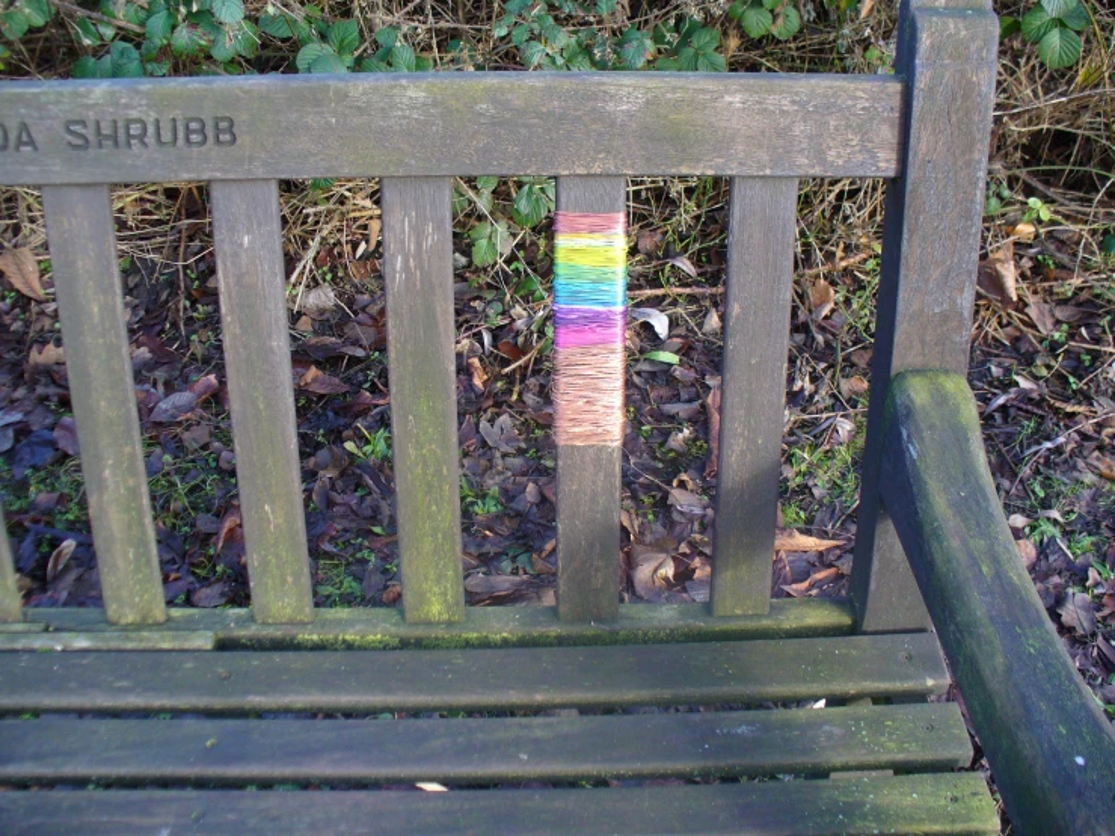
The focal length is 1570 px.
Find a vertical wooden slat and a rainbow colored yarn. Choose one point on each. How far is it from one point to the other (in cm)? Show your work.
Vertical wooden slat: at (423, 394), depth ≈ 113.9 cm
Rainbow colored yarn: at (587, 326), depth ≈ 114.8 cm
Gap in the image plane ≈ 13.0 cm
Depth gap = 114.8 - 113.9 = 0.9 cm
Total distance = √(gap in the image plane² + depth gap²) = √(13.0² + 0.9²) = 13.0 cm
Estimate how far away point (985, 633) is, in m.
0.982
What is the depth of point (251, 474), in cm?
115.7
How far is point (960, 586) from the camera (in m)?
1.015
